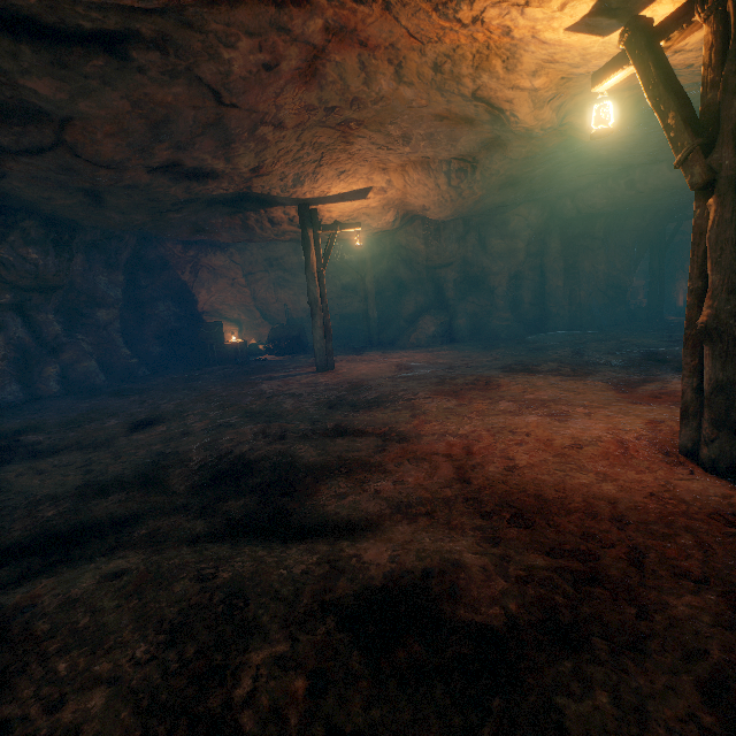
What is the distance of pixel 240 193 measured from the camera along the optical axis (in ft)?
31.0

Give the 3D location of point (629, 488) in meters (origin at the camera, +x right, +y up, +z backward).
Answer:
(2.30, -1.06, -3.24)

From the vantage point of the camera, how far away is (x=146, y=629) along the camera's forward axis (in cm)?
212

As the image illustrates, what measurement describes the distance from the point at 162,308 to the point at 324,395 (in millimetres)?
11769

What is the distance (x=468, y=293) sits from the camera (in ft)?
52.7

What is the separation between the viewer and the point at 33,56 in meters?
4.23

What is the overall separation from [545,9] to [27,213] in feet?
39.1

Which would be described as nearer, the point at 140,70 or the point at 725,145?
the point at 725,145

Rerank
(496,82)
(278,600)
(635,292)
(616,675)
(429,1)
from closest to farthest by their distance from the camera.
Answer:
(616,675) < (278,600) < (429,1) < (496,82) < (635,292)

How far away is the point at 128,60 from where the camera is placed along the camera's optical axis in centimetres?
456

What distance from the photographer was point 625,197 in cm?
1234

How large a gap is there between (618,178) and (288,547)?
14763 millimetres

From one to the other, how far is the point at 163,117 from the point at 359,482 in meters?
6.15

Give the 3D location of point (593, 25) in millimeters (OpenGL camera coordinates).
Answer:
(2576, 3900, -4195)

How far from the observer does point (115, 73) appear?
4.68 m

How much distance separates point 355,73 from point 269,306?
14.7 m

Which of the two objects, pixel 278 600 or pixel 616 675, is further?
pixel 278 600

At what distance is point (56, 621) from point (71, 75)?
593 centimetres

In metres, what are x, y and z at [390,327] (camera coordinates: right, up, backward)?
(1.00, 1.81, -16.34)

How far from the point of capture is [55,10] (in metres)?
3.72

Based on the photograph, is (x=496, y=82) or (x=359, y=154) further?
(x=359, y=154)

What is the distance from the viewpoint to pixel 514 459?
3969 mm

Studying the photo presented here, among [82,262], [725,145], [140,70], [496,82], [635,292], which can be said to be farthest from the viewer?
[635,292]
